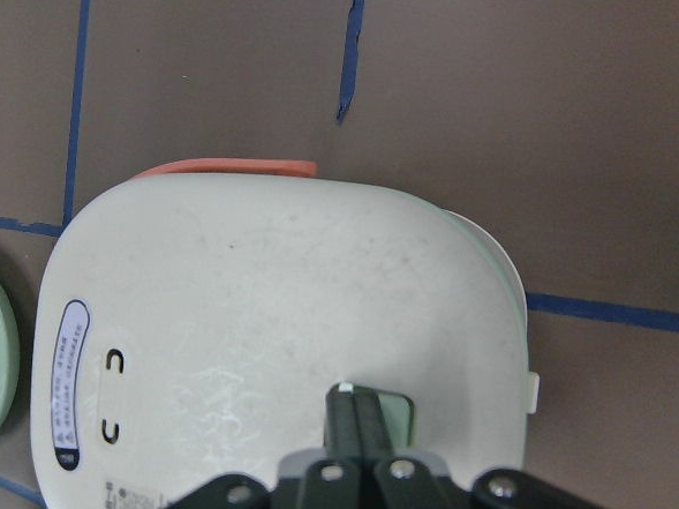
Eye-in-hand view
Tell me the sideways distance I'd have to cover to line up with the button @ x=398, y=410. Report lengths in cm. Return JSON. Positive means right.
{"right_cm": 1.2}
How far is the button @ x=398, y=410 displaced vertically from the end effector's aim, in the end effector frame? Report lengths in cm. Return JSON. Positive means up.
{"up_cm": 0.9}
